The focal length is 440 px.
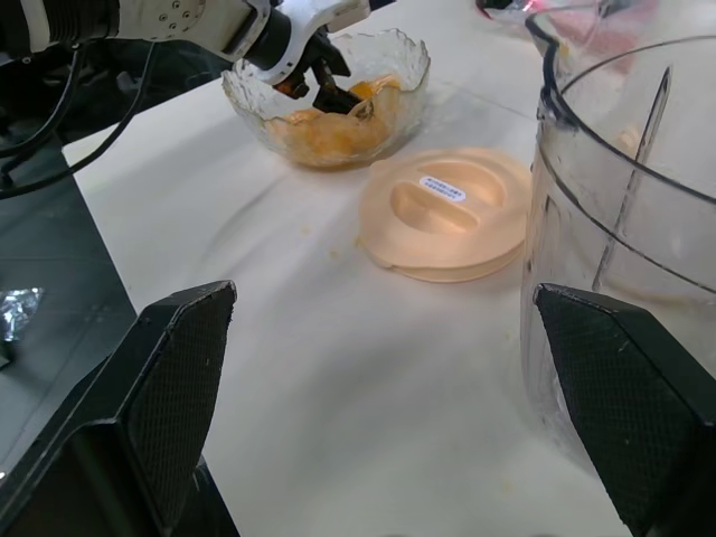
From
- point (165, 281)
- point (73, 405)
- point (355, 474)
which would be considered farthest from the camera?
point (165, 281)

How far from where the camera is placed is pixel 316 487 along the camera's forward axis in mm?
228

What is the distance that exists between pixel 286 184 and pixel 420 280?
0.171 metres

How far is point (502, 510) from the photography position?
205mm

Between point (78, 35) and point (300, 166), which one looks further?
point (300, 166)

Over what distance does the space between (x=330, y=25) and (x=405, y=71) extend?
4.15 inches

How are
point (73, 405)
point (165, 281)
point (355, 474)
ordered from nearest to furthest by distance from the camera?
point (73, 405), point (355, 474), point (165, 281)

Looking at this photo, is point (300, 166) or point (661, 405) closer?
point (661, 405)

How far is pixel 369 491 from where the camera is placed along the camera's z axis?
0.726 ft

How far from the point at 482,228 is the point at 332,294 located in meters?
0.115

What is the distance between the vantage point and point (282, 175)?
42.0 centimetres

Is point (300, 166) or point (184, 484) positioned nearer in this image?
point (184, 484)

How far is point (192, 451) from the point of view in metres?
0.073

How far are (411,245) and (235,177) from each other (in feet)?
0.680

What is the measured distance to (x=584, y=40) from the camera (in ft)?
1.567

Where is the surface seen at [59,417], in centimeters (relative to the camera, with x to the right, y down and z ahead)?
(-3.7, 1.9, 5.5)

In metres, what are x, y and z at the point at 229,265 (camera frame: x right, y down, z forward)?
(-0.096, -0.002, 0.349)

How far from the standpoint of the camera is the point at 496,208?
1.049 feet

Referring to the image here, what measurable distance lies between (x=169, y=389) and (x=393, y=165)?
328mm

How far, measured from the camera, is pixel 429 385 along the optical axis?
0.253 meters

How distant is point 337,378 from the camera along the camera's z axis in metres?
0.266

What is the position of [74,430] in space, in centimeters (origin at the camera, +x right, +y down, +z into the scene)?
(-3.4, 2.0, 5.3)

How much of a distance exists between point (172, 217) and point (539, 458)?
34.8 cm
